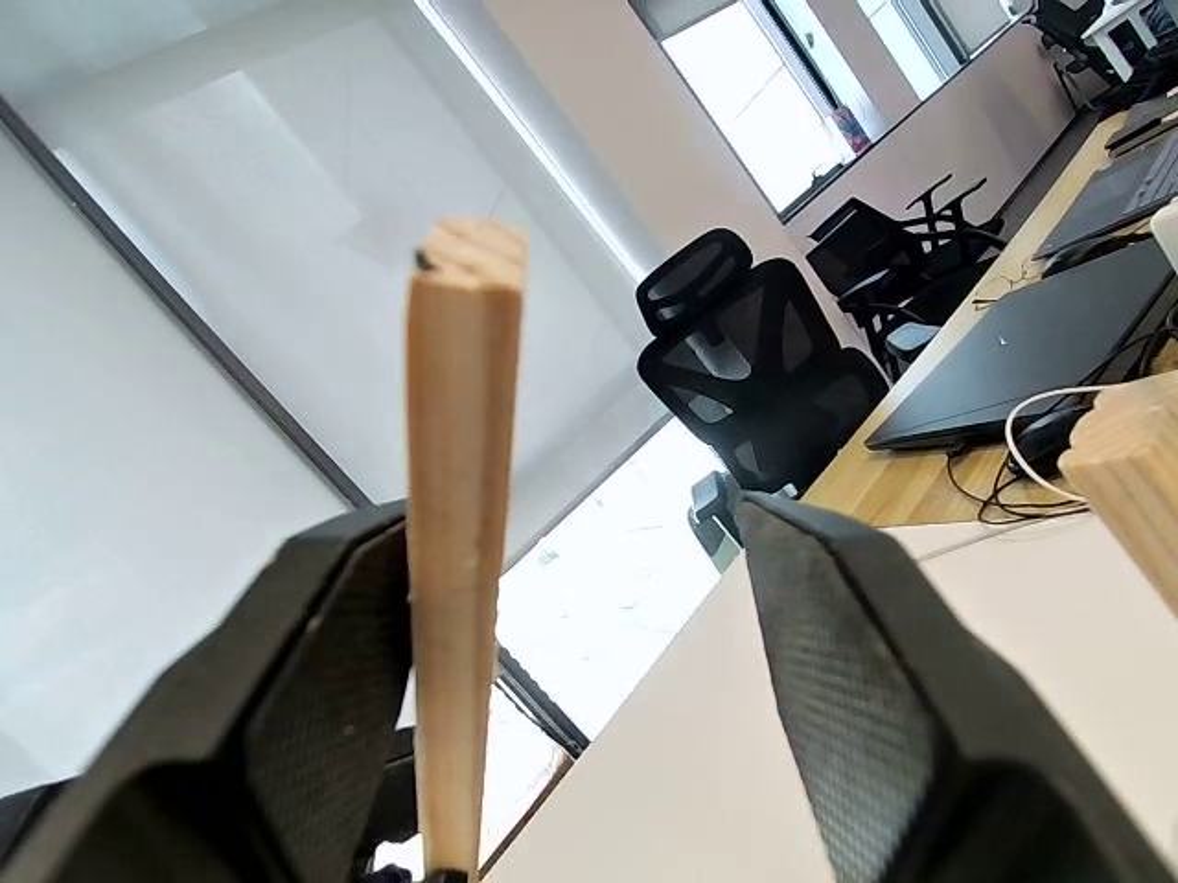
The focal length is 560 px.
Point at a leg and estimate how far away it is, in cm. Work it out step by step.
Pixel: (459, 552)
Edge pixels: (407, 547), (504, 554)
Size in the image = sqrt((504 - 407)**2 + (554 - 547)**2) = 97 px
True size ~ 1.2 cm
Depth = focal length * true size / size in the image = 560 * 1.2 / 97 = 6.9 cm
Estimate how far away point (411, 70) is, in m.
1.696
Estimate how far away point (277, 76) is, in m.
1.545
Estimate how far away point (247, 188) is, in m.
1.474
